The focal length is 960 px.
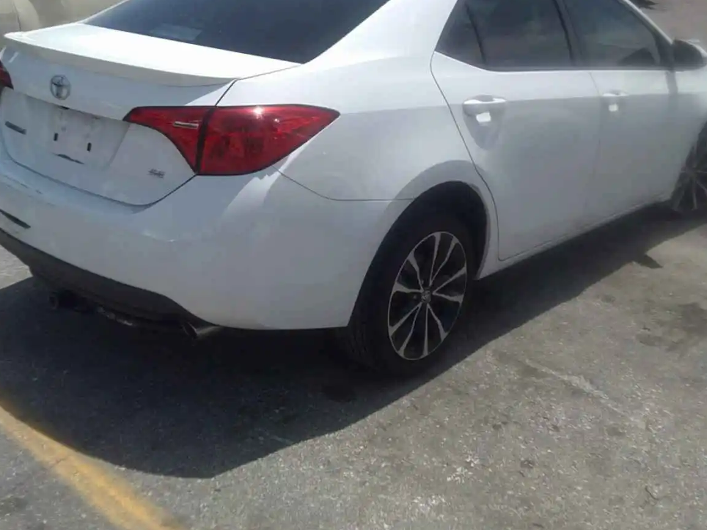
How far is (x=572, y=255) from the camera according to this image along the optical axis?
5.35m

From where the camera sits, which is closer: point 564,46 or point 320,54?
point 320,54

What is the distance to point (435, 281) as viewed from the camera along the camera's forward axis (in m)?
3.82

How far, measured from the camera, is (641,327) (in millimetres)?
4479

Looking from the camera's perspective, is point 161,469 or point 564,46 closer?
point 161,469

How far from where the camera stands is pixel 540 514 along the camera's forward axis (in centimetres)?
309

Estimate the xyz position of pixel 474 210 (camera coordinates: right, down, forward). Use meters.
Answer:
(0.49, -0.22, 3.90)

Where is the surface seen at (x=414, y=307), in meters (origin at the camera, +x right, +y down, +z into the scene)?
(0.24, 0.16, 3.74)

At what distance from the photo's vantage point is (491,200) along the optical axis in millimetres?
3929

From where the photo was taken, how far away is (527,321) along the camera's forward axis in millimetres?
4466

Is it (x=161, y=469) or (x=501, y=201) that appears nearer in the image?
(x=161, y=469)

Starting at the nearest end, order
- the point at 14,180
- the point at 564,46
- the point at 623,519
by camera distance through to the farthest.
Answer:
the point at 623,519, the point at 14,180, the point at 564,46

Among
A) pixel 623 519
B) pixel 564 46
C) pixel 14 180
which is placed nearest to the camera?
pixel 623 519

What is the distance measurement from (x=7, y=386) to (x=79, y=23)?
1.53 meters

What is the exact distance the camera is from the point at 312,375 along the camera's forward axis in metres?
3.87

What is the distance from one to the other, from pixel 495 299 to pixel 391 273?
51.8 inches

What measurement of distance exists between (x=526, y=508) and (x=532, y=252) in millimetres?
1555

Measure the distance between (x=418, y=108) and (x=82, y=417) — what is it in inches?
64.7

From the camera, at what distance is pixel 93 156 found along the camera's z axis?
3.39m

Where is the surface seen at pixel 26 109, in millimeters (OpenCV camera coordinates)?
(-1251, -596, 3706)

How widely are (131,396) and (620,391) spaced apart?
6.27ft

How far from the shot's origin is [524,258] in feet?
14.4

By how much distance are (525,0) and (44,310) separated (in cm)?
254
